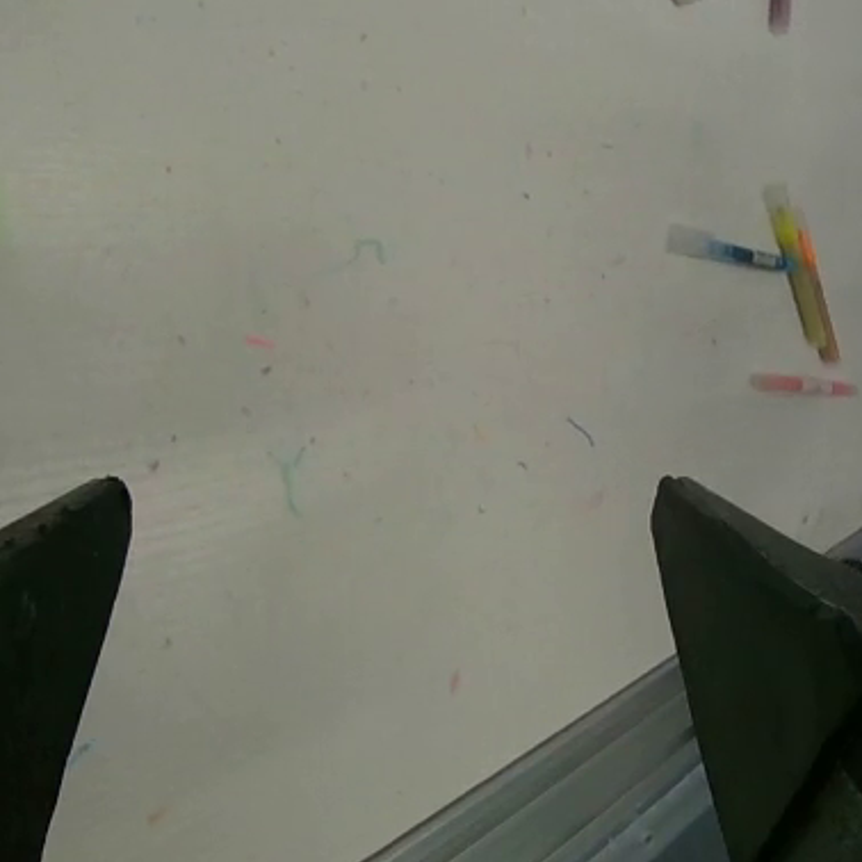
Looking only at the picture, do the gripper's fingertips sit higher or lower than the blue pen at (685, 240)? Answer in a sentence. The gripper's fingertips are lower in the picture.
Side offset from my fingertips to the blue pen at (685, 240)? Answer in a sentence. The lateral move that lines the hand up with the blue pen at (685, 240) is 146 mm right.
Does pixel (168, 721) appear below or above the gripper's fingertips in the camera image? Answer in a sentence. In the camera image, pixel (168, 721) is below the gripper's fingertips.
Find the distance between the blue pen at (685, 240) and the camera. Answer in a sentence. The blue pen at (685, 240) is at a depth of 498 mm.
